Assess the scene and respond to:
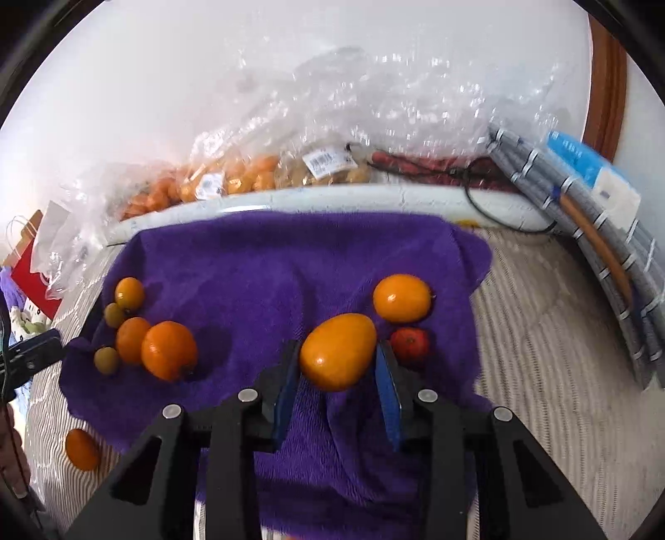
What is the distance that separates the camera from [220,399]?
144 mm

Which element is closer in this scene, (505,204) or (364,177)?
(505,204)

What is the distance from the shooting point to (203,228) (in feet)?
0.72

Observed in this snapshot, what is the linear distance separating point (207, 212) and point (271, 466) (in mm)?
238

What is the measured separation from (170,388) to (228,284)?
0.10 m

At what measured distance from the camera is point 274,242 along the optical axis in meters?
0.21

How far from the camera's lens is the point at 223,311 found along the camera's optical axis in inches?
7.44

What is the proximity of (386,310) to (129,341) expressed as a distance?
0.19 metres

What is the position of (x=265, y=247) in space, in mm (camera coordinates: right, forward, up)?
(-63, 217, 31)

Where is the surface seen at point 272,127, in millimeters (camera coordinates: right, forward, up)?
(-87, 288, 207)

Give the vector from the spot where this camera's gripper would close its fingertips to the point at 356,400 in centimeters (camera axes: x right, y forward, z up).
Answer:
(1.0, 0.3, -2.9)

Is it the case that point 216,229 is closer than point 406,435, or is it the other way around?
point 406,435

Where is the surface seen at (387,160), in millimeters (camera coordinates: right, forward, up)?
(61, 282, 149)

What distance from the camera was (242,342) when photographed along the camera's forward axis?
16.9 centimetres

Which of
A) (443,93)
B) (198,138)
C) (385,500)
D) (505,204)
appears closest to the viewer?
(385,500)

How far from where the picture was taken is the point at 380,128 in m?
0.24

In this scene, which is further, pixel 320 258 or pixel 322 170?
pixel 322 170

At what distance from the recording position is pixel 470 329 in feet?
0.41

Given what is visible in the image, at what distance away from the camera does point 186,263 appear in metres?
0.23

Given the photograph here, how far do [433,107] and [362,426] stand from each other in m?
0.33

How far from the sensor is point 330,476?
0.354 ft

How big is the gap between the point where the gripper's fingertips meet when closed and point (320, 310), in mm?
53

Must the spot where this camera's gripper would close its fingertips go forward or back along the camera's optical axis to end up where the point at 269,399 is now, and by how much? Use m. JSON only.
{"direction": "back", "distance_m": 0.054}

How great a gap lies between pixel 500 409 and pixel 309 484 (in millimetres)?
106

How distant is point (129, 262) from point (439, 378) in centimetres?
31.4

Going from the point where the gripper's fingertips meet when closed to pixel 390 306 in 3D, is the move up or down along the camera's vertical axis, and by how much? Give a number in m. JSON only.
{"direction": "up", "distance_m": 0.022}

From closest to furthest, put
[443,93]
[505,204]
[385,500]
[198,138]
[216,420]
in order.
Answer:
[216,420] → [385,500] → [505,204] → [443,93] → [198,138]
